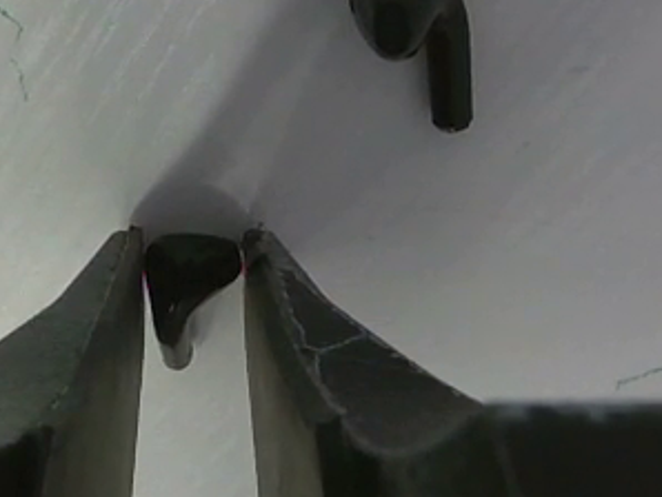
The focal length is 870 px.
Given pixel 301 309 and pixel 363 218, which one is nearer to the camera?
pixel 301 309

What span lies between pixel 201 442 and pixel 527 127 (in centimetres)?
9.3

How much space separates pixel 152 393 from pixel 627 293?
0.090m

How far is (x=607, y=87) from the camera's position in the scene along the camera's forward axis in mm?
134

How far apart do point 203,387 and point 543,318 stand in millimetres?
65

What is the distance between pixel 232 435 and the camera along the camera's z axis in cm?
18.1

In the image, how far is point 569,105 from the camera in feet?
0.446

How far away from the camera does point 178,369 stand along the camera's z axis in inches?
6.55

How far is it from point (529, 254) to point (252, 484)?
0.080 meters

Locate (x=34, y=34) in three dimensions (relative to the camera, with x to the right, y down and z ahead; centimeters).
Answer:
(-4.5, -3.2, 12.4)

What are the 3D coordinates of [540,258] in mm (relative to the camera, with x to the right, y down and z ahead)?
(35, 1, 154)

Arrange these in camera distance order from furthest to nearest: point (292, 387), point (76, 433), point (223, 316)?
point (223, 316) > point (292, 387) > point (76, 433)

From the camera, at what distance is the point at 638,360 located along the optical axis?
0.559ft

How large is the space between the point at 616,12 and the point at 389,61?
0.032 m

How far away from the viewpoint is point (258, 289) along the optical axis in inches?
4.80

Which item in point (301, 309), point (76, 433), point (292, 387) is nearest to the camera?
point (76, 433)

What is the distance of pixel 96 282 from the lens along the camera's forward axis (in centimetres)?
11.3

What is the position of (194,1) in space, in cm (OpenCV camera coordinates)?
(-2.0, -3.6, 12.2)

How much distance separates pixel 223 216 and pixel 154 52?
0.032 m

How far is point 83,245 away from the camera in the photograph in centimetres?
14.9

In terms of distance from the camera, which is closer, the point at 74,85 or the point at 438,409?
the point at 438,409

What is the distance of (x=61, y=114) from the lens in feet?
0.435

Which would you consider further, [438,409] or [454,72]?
[454,72]
